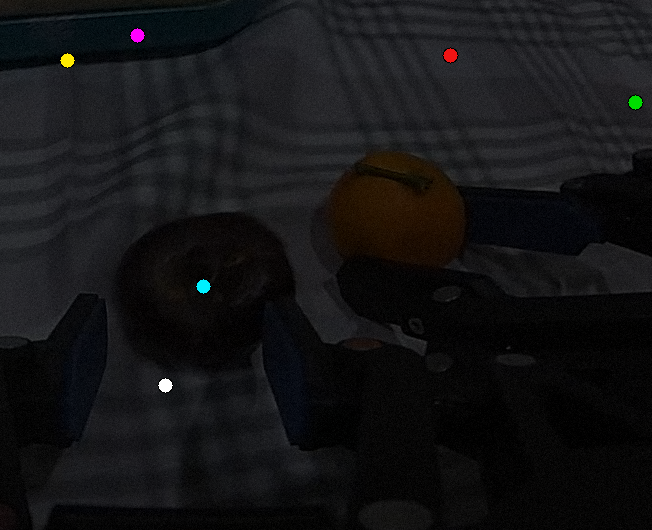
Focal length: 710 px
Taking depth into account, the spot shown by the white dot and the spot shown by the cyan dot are 30mm apart.
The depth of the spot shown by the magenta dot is 231mm.
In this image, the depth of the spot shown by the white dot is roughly 178mm.
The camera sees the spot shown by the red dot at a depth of 303mm.
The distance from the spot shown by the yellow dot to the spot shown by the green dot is 272mm.
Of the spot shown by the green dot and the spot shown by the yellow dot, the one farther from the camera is the spot shown by the green dot.
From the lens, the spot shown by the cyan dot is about 169mm away.
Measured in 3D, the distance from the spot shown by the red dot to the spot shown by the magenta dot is 143mm.
